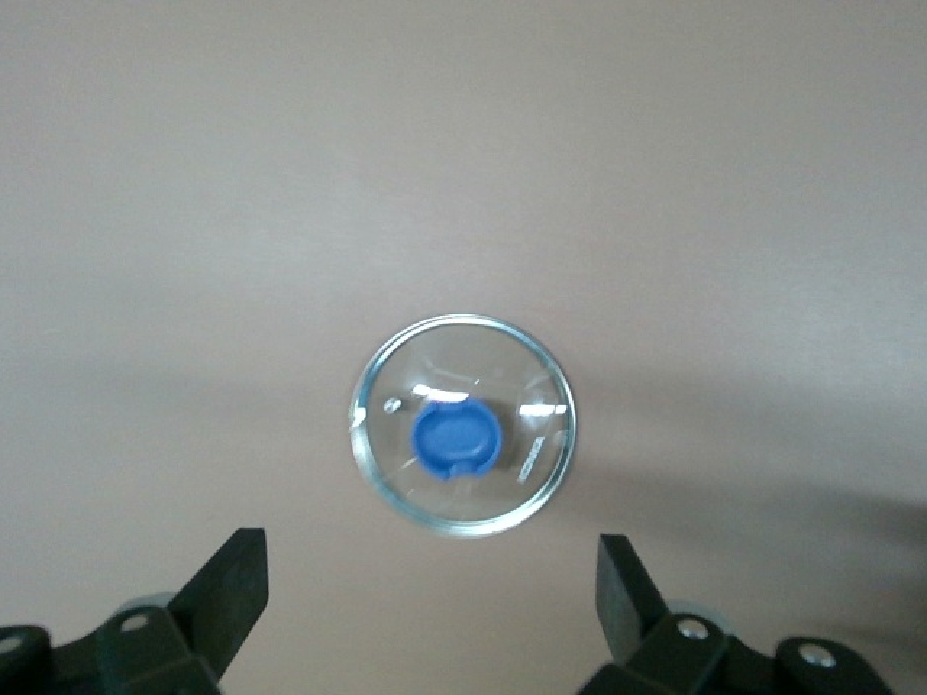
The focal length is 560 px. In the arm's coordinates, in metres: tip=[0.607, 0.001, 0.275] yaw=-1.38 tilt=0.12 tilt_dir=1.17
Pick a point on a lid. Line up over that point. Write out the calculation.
Lid: at (464, 424)
Spot straight below the gripper: (485, 437)
Error right in the image ≈ -0.015 m
Error up in the image ≈ 0.008 m
Image right, in the arm's axes = (cos(yaw), sin(yaw)) = (cos(-1.38), sin(-1.38)) = (0.190, -0.982)
Image up, in the arm's axes = (-sin(yaw), cos(yaw)) = (0.982, 0.190)
Move = error right × image right + error up × image up = -0.015 × (0.190, -0.982) + 0.008 × (0.982, 0.190) = (0.005, 0.016) m
Goal = tip + move = (0.607, 0.001) + (0.005, 0.016) = (0.612, 0.017) m
Distance to move = √(0.005² + 0.016²) = 0.017 m
Lined up to begin with (within 0.02 m)? 0.017 < 0.02, so yes
